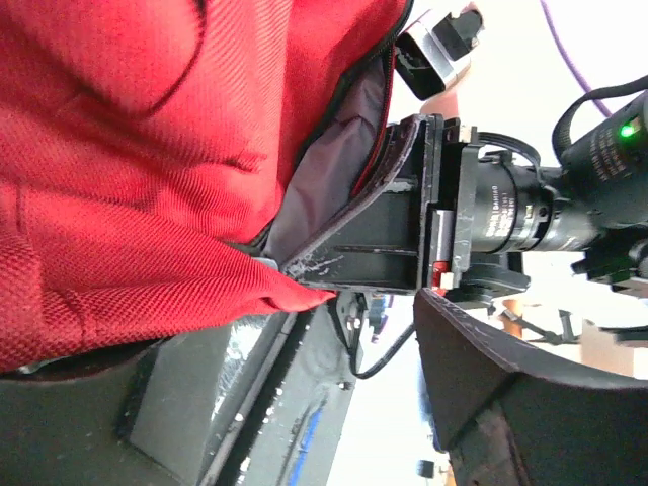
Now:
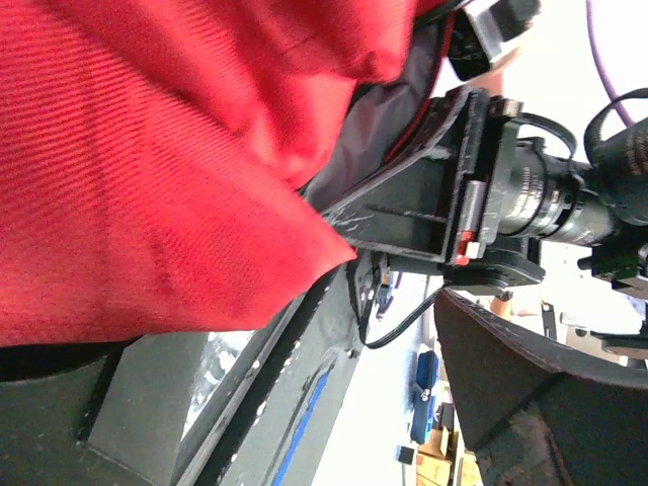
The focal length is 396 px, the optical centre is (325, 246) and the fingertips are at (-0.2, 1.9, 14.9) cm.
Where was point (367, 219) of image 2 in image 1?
[337, 261]
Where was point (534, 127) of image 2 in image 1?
[493, 145]
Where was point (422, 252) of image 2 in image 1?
[397, 289]
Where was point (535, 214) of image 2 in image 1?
[510, 231]
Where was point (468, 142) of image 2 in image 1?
[427, 172]
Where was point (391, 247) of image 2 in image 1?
[364, 287]
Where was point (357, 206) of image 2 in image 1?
[325, 249]
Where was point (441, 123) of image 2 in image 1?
[398, 155]
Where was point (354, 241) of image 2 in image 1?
[326, 285]
